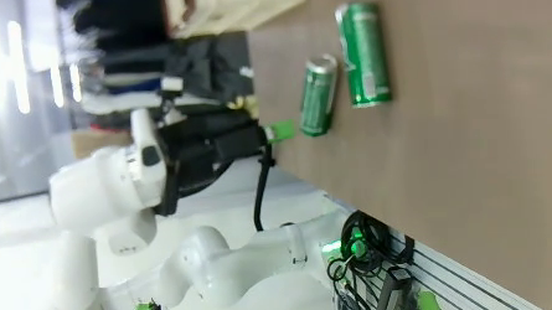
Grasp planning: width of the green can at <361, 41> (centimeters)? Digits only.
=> 5
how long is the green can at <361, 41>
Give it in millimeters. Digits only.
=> 129
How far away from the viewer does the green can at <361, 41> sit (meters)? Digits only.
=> 0.52
